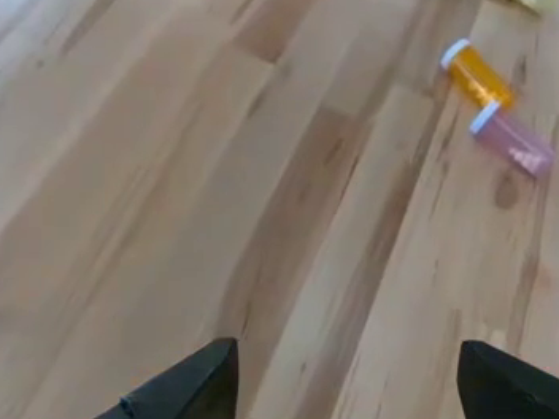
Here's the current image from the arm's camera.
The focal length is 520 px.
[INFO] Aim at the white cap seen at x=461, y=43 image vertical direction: Up.
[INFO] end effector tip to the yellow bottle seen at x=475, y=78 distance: 358 mm.
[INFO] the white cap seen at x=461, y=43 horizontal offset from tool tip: Right by 106 mm.
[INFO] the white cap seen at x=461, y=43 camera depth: 400 mm.
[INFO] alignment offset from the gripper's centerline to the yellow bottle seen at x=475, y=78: Right by 117 mm and up by 64 mm.
